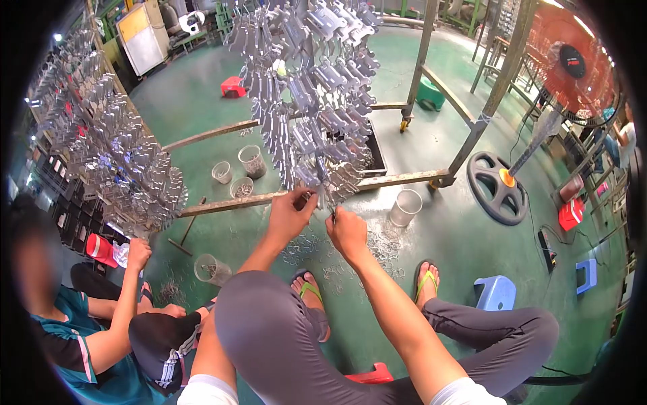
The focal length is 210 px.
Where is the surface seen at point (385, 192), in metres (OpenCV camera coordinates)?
(0.269, -0.039, 0.922)

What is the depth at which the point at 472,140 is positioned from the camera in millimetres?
577

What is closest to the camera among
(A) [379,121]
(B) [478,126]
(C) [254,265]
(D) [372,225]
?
(C) [254,265]

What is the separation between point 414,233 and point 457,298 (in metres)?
0.341

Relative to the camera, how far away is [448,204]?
33.59 inches

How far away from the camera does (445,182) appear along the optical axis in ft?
2.608

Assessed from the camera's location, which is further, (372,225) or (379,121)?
(379,121)

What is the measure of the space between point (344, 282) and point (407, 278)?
242 millimetres

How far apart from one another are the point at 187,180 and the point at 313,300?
3.064 feet

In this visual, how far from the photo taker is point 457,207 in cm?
83.7

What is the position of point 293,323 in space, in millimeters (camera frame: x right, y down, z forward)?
(-39, 143, 208)

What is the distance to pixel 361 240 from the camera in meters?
0.449

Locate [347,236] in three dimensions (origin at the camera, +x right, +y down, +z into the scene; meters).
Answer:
(0.045, 0.079, 0.452)

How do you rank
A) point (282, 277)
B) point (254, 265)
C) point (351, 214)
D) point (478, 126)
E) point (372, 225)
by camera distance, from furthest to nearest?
1. point (372, 225)
2. point (282, 277)
3. point (478, 126)
4. point (351, 214)
5. point (254, 265)

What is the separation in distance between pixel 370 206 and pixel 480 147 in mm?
862

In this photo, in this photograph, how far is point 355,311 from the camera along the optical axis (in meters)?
0.635

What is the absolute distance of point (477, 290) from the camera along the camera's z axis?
64.3 centimetres

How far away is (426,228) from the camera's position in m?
0.797

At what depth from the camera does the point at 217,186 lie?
37.59 inches

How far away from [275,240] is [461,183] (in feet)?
3.206

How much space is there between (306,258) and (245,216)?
0.330 meters

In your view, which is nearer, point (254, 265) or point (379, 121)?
point (254, 265)

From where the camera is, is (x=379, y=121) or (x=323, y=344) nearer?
(x=323, y=344)
